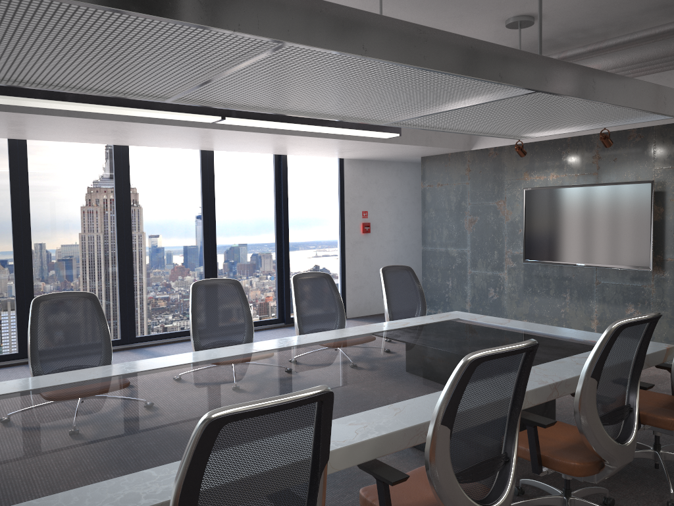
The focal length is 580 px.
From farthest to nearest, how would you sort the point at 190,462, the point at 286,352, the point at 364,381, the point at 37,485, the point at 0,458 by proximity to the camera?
the point at 286,352 > the point at 364,381 > the point at 0,458 > the point at 37,485 > the point at 190,462

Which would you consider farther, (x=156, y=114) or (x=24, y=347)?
(x=24, y=347)

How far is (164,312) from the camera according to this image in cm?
773

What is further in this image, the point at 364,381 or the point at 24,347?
the point at 24,347

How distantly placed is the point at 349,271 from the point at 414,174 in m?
2.17

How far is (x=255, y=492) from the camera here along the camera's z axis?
167 centimetres

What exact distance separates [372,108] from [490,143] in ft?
15.2

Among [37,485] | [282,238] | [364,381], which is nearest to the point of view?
[37,485]

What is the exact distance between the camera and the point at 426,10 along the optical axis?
4.94 metres

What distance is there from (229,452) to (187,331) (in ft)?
21.7

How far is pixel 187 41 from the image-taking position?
229 cm

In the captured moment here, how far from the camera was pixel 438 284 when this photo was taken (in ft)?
29.1

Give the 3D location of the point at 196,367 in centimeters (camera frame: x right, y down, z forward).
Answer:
(-83, 68, 345)

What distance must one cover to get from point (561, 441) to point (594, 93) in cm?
204

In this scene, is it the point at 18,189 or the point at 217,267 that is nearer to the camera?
the point at 18,189

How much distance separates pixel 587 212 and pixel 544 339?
10.6ft

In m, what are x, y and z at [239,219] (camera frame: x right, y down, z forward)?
(-1.38, -0.47, 8.33)

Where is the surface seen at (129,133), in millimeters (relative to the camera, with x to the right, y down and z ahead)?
(-2182, -1259, 6152)

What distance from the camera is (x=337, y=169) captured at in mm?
9235

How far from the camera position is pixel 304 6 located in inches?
90.3

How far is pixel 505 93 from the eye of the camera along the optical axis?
336cm

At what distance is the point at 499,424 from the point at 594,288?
5.13m

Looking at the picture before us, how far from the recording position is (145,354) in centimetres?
711
